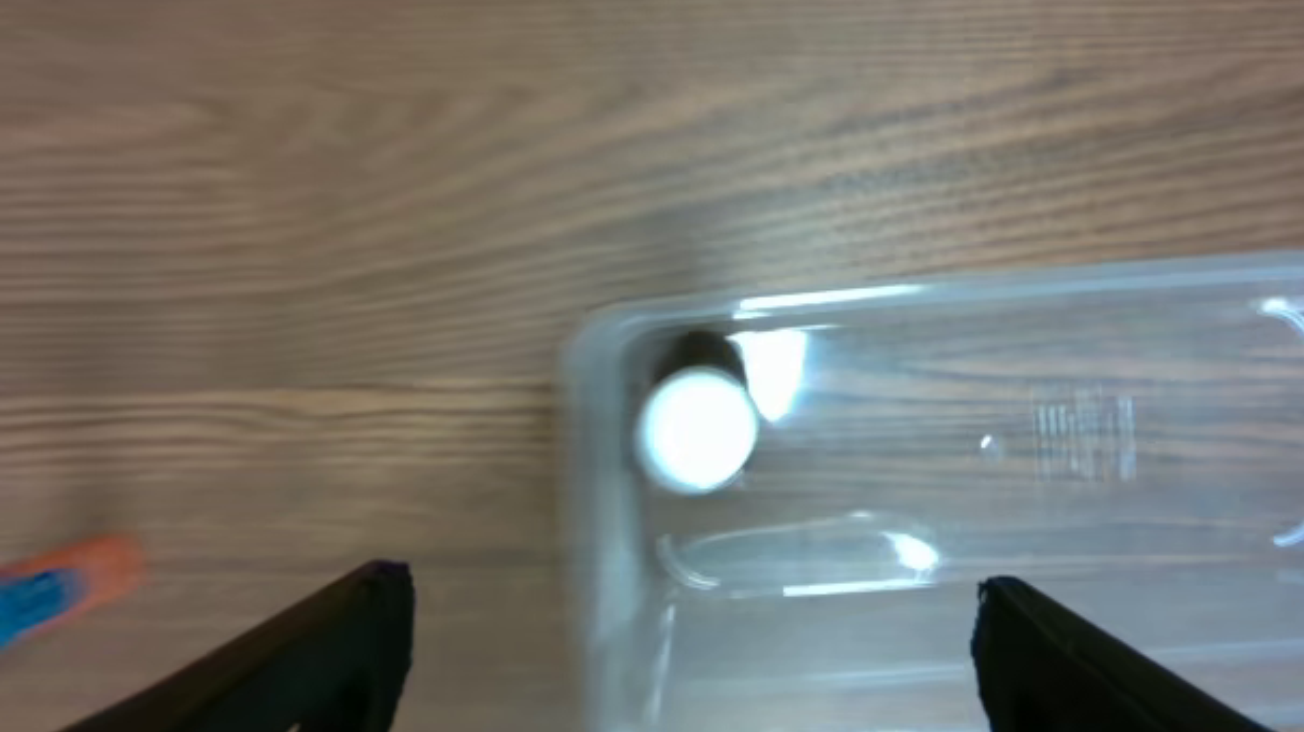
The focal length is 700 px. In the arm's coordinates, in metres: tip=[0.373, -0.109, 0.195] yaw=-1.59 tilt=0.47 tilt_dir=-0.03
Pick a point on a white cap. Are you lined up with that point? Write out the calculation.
White cap: pixel (700, 425)
Going straight down, the gripper lands at: (686, 490)
Gap right in the picture ≈ 0.004 m
Gap up in the picture ≈ 0.016 m
Picture right, in the arm's axes = (cos(yaw), sin(yaw)) = (cos(-1.59), sin(-1.59)) = (-0.019, -1.000)
Picture up, in the arm's axes = (-sin(yaw), cos(yaw)) = (1.000, -0.019)
Move = gap right × picture right + gap up × picture up = 0.004 × (-0.019, -1.000) + 0.016 × (1.000, -0.019) = (0.016, -0.004) m
Goal = tip + move = (0.373, -0.109) + (0.016, -0.004) = (0.389, -0.113) m
Length of the move = √(0.016² + (-0.004)²) = 0.016 m
Lined up (within 0.02 m)? 0.016 < 0.02, so yes
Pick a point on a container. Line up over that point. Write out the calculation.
Container: pixel (1083, 429)
Going straight down, the gripper lands at: (686, 490)
Gap right in the picture ≈ 0.168 m
Gap up in the picture ≈ 0.006 m
Picture right, in the arm's axes = (cos(yaw), sin(yaw)) = (cos(-1.59), sin(-1.59)) = (-0.019, -1.000)
Picture up, in the arm's axes = (-sin(yaw), cos(yaw)) = (1.000, -0.019)
Move = gap right × picture right + gap up × picture up = 0.168 × (-0.019, -1.000) + 0.006 × (1.000, -0.019) = (0.003, -0.168) m
Goal = tip + move = (0.373, -0.109) + (0.003, -0.168) = (0.376, -0.277) m
Length of the move = √(0.003² + (-0.168)²) = 0.168 m
Lined up before the move (within 0.02 m)? 0.168 ≥ 0.02, so no
